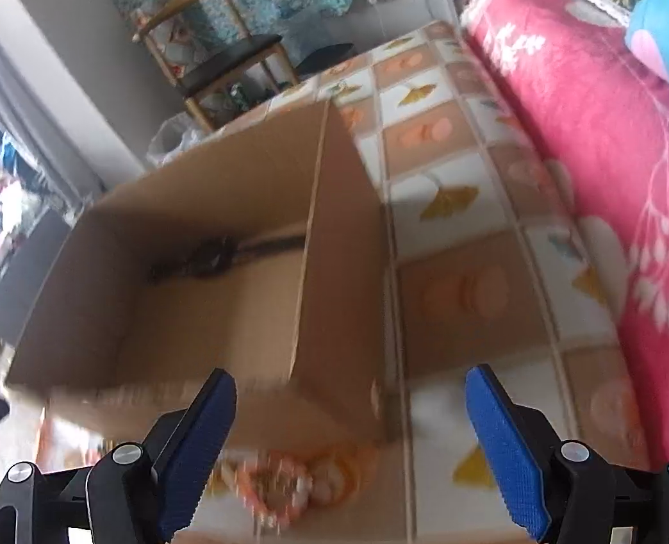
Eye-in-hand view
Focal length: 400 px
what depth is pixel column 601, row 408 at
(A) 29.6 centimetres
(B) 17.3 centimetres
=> B
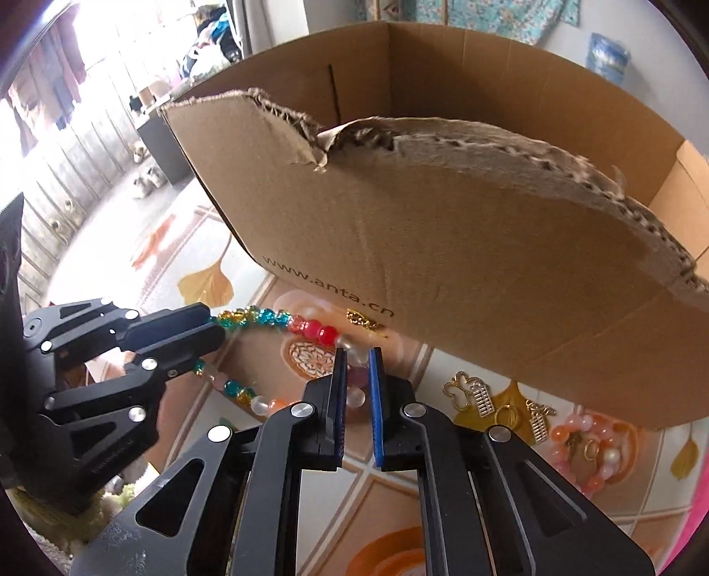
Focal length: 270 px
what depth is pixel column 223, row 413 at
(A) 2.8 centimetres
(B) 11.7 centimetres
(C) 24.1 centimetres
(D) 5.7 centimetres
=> B
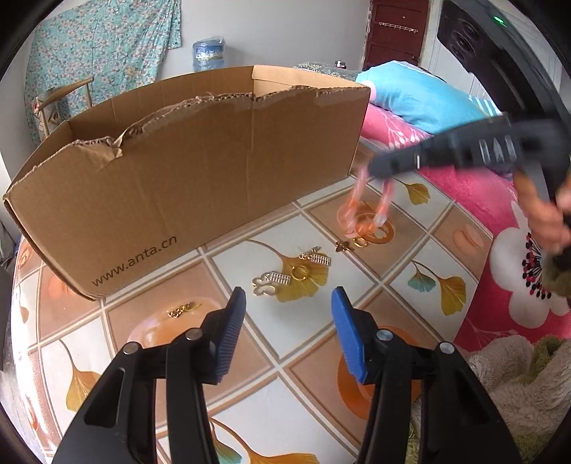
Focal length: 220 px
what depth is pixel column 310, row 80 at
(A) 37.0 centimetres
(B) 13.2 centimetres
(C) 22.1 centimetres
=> C
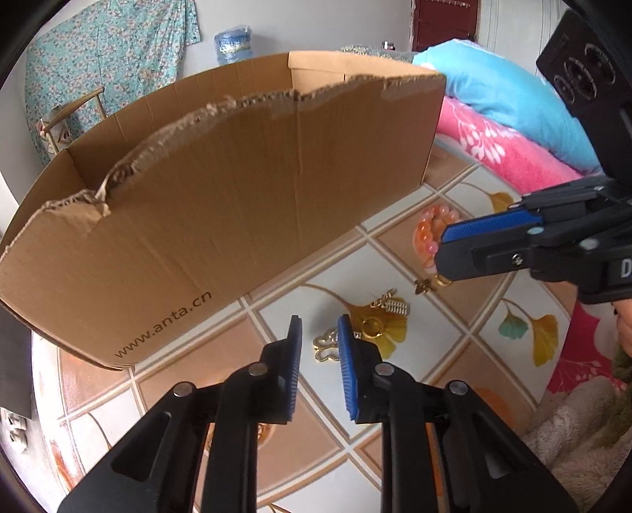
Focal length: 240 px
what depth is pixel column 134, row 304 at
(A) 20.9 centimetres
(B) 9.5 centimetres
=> B
